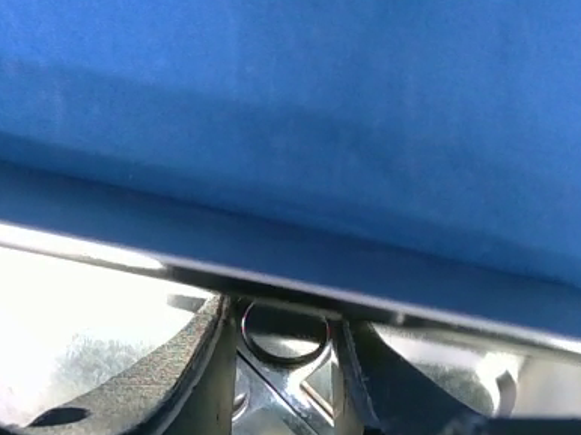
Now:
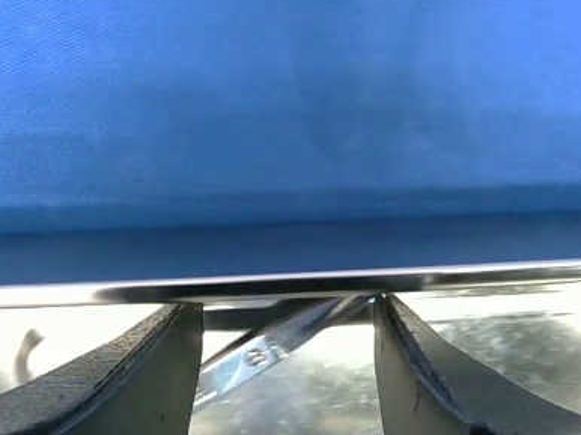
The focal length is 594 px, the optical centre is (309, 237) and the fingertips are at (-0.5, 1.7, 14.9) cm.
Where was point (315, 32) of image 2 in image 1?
[266, 17]
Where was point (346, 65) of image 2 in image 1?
[292, 61]
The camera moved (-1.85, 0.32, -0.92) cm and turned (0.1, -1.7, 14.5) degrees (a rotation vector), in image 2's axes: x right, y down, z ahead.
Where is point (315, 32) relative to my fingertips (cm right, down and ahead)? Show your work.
Match in image 1: (266, 17)
Lens distortion: small
With the camera's turn undone = (266, 17) rotated by (-0.1, 1.7, -14.5) degrees = (230, 34)
Parallax in x = 230 - 315 = -85 px
Pixels from centre = 230 - 309 = -79 px
Depth = (focal length × move right - pixels from centre × move ahead) / parallax = (594 × (-1.85) - (-79) × (-0.92)) / (-85) = (-1098.9 - 72.68) / (-85) = -1171.58 / (-85) = 13.8 cm
Right of the camera = (x - centre x) × depth / focal length = (315 - 309) × 13.8 / 594 = 0.1 cm
Down from the camera = (y - centre y) × depth / focal length = (32 - 237) × 13.8 / 594 = -4.8 cm
Offset = (right, down, depth) - fingertips = (0.1, -4.8, 13.8) - (-0.5, 1.7, 14.9) = (0.6, -6.5, -1.1) cm
Between the fingers? no
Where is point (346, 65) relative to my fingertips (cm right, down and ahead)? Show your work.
Match in image 1: (292, 61)
Lens distortion: small
With the camera's turn undone = (292, 61) rotated by (-0.1, 1.7, -14.5) degrees = (266, 70)
Parallax in x = 266 - 346 = -80 px
Pixels from centre = 266 - 309 = -43 px
Depth = (focal length × move right - pixels from centre × move ahead) / parallax = (594 × (-1.85) - (-43) × (-0.92)) / (-80) = (-1098.9 - 39.56) / (-80) = -1138.46 / (-80) = 14.2 cm
Right of the camera = (x - centre x) × depth / focal length = (346 - 309) × 14.2 / 594 = 0.9 cm
Down from the camera = (y - centre y) × depth / focal length = (65 - 237) × 14.2 / 594 = -4.1 cm
Offset = (right, down, depth) - fingertips = (0.9, -4.1, 14.2) - (-0.5, 1.7, 14.9) = (1.4, -5.8, -0.7) cm
Between the fingers? no
